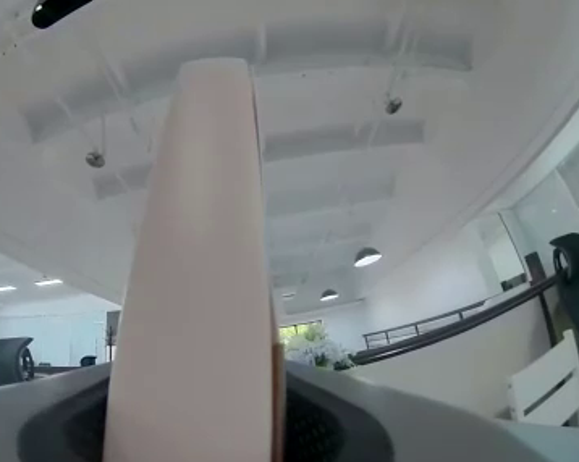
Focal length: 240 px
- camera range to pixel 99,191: 302 cm
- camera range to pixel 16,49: 99 cm
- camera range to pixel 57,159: 215 cm
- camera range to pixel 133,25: 148 cm
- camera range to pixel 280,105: 288 cm
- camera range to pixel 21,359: 36 cm
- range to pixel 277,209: 459 cm
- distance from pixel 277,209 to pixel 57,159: 368 cm
